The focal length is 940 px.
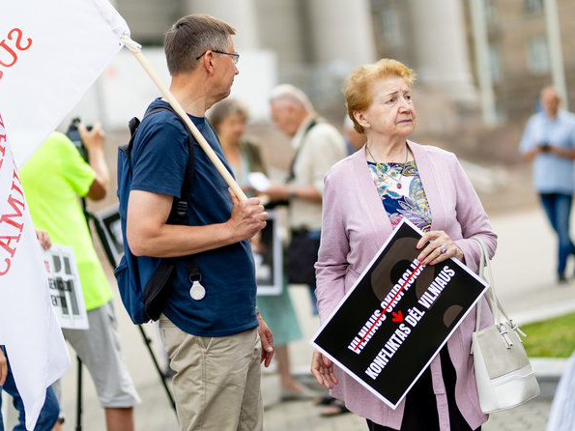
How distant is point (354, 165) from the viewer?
3781 mm

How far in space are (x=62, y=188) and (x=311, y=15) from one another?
116ft

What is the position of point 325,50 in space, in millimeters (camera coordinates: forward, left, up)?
(37749, -1522, 6652)

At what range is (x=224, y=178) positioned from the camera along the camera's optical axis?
3.59 metres

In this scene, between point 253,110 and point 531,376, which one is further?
point 253,110

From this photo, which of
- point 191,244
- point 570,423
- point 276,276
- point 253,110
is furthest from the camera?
point 253,110

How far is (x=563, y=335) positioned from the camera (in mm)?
7507

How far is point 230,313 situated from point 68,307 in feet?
5.21

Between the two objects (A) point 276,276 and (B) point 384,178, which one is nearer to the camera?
(B) point 384,178

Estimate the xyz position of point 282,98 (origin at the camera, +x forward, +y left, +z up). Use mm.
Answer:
(6895, 36, 866)

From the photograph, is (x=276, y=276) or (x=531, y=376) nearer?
(x=531, y=376)

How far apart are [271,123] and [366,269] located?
24958mm

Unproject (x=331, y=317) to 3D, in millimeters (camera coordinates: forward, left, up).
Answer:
(3564, -169, -389)

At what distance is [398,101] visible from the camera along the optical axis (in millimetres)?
3763

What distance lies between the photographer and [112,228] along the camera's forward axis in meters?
5.97

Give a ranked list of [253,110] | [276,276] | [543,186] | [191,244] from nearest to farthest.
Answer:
[191,244] < [276,276] < [543,186] < [253,110]

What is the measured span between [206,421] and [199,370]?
203 millimetres

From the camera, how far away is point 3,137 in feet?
12.3

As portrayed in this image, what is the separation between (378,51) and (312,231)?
5423cm

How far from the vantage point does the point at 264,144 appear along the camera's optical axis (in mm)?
26907

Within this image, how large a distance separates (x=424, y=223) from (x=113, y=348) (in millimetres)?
2103

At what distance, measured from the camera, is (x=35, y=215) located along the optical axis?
16.0 feet

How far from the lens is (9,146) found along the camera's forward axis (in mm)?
3729
